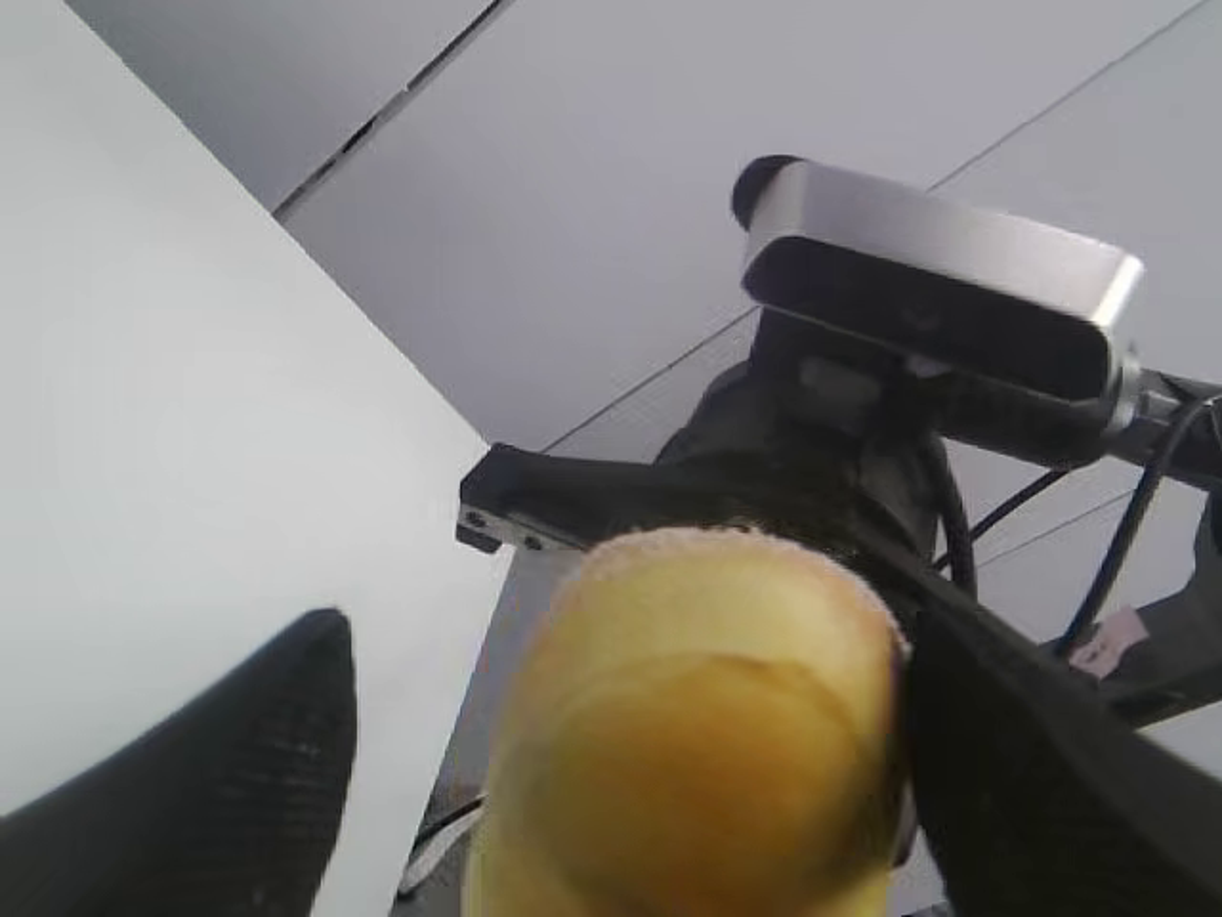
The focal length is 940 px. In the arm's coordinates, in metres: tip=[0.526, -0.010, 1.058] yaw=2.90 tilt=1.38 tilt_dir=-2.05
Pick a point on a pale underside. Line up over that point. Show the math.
Pale underside: at (697, 734)
Going straight down, the gripper lands at: (630, 674)
Gap right in the picture ≈ -0.003 m
Gap up in the picture ≈ -0.014 m
Picture right, in the arm's axes = (cos(yaw), sin(yaw)) = (cos(2.90), sin(2.90)) = (-0.971, 0.239)
Picture up, in the arm's axes = (-sin(yaw), cos(yaw)) = (-0.239, -0.971)
Move = gap right × picture right + gap up × picture up = -0.003 × (-0.971, 0.239) + (-0.014) × (-0.239, -0.971) = (0.006, 0.013) m
Target = tip + move = (0.526, -0.010) + (0.006, 0.013) = (0.532, 0.003) m
Distance to move = √(0.006² + 0.013²) = 0.014 m
Lined up before the move (within 0.02 m)? 0.014 < 0.02, so yes
